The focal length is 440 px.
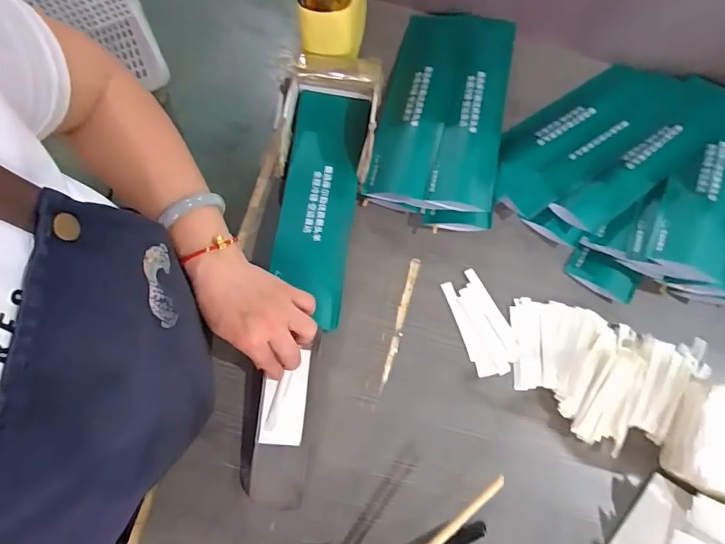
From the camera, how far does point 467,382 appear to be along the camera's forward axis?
489mm

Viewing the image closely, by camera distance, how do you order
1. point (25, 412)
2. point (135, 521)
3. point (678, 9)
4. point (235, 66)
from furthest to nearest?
point (235, 66), point (678, 9), point (135, 521), point (25, 412)

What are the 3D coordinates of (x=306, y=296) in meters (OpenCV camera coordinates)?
(-0.055, 0.024, 0.430)

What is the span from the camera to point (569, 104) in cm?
56.4

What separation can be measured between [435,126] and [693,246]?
0.30 meters

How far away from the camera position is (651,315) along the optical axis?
1.688ft

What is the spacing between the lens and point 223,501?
451 millimetres

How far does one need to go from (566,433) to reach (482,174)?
0.972ft

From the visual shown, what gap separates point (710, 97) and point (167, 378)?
27.02 inches

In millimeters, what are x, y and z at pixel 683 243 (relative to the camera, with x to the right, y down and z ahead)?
(340, -30, 469)

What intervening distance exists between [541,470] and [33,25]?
57.3 centimetres

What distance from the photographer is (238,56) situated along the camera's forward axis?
1401 millimetres

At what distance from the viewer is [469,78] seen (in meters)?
0.54

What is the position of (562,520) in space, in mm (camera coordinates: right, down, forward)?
(208, 259, 462)

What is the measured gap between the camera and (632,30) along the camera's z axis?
548 millimetres

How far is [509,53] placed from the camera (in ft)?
1.77

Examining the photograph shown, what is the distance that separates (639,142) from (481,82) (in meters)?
0.20

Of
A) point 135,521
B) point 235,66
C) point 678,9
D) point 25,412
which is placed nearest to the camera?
point 25,412

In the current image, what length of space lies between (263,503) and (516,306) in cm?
34.3

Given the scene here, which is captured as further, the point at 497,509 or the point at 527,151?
the point at 527,151

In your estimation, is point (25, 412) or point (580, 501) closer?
point (25, 412)

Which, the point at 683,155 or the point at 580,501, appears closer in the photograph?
the point at 580,501

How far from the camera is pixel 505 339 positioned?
0.50m
